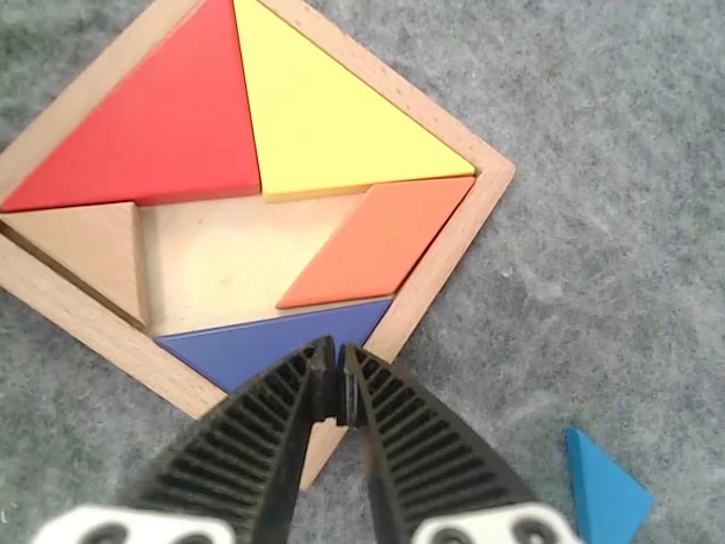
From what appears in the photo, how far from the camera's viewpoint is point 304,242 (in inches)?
6.43

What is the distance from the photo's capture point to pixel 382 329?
0.158 metres

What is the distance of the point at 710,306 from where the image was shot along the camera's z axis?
7.55 inches

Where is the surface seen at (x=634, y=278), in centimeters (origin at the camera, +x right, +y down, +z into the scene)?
(9.8, 0.2, 18.7)

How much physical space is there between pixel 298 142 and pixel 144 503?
0.364 feet

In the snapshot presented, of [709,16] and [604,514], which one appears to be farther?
[709,16]

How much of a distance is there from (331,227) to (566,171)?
0.090 meters

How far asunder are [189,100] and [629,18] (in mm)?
174

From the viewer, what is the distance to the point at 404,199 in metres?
0.165

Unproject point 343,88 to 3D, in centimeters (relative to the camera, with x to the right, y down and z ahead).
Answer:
(-0.6, -5.8, 16.7)

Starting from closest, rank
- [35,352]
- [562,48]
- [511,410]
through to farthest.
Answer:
[35,352] < [511,410] < [562,48]

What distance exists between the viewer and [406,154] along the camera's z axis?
0.168m

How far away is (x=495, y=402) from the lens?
16.9 cm

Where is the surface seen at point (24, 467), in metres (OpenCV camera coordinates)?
(-0.090, 0.052, 0.142)

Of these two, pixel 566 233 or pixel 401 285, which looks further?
pixel 566 233

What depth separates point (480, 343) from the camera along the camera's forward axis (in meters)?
0.172

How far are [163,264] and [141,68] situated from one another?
0.058m

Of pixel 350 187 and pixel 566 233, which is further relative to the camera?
pixel 566 233

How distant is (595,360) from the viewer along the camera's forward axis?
7.04 inches

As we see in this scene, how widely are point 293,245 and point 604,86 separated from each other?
0.136m

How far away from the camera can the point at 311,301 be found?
155mm

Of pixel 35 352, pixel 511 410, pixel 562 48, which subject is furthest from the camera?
pixel 562 48

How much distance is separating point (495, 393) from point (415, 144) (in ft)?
0.279
